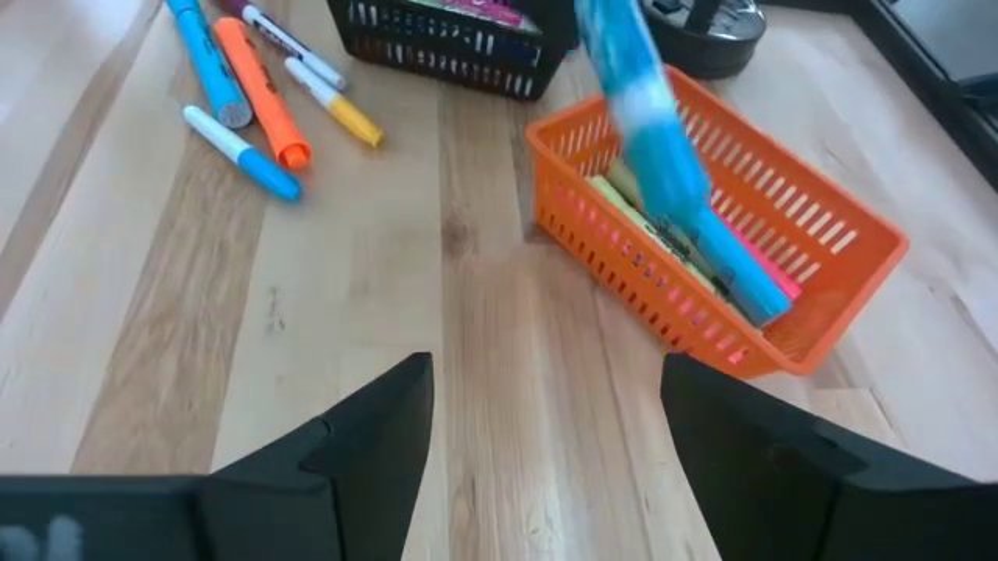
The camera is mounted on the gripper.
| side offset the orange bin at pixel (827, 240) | 15.4 cm right. |
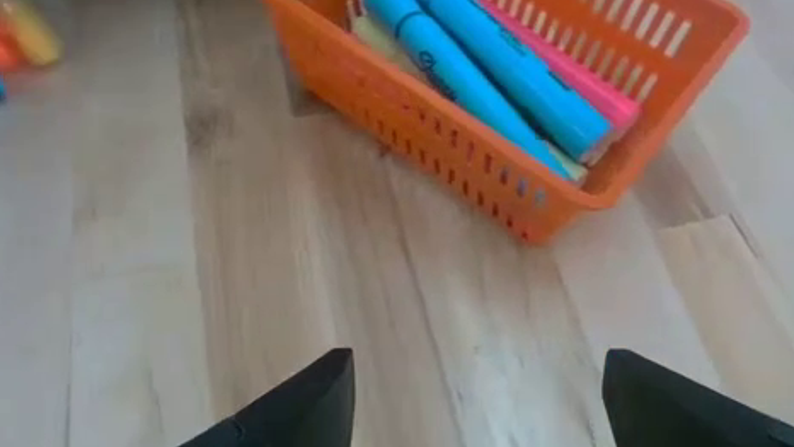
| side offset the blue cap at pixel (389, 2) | 2.7 cm left. |
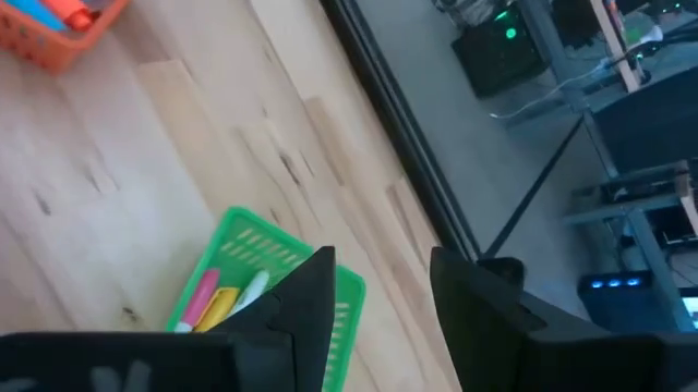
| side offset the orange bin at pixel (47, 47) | 16.6 cm left. |
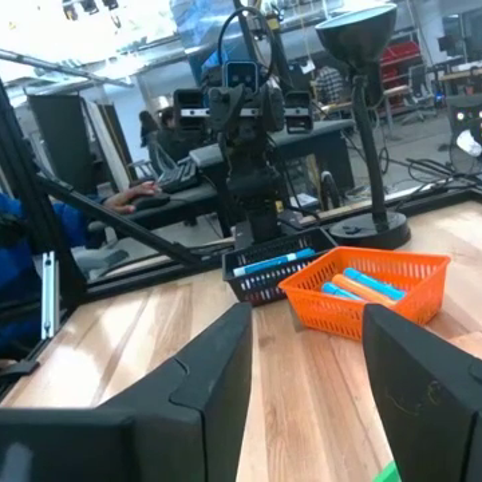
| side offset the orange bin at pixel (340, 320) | 6.3 cm right. |
